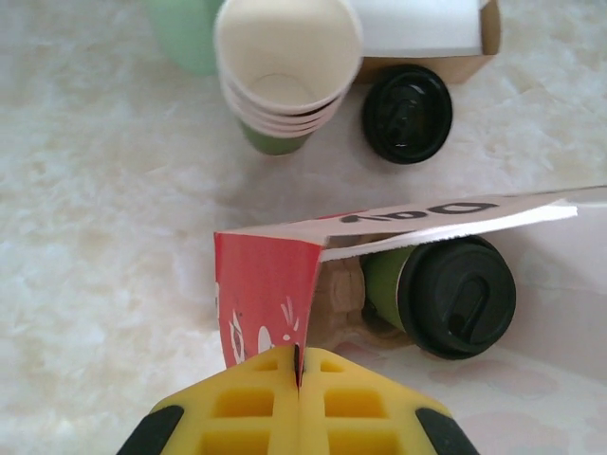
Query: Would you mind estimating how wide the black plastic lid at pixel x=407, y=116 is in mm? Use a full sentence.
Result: The true width of the black plastic lid at pixel x=407, y=116 is 92mm.
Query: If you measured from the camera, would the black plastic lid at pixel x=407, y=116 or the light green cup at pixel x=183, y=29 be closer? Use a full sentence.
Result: Between the light green cup at pixel x=183, y=29 and the black plastic lid at pixel x=407, y=116, the nearer to the camera turns out to be the light green cup.
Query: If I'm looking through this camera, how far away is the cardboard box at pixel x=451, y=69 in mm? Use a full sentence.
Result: The cardboard box at pixel x=451, y=69 sits 366mm from the camera.
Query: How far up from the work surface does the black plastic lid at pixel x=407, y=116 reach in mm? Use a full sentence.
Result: The black plastic lid at pixel x=407, y=116 rises 47mm from the work surface.
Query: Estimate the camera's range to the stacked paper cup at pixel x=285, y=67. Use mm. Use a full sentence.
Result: From the viewpoint of this photo, the stacked paper cup at pixel x=285, y=67 is 311mm away.
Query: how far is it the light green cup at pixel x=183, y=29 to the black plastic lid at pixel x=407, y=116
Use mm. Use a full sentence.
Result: The straight-line distance between the light green cup at pixel x=183, y=29 and the black plastic lid at pixel x=407, y=116 is 218mm.
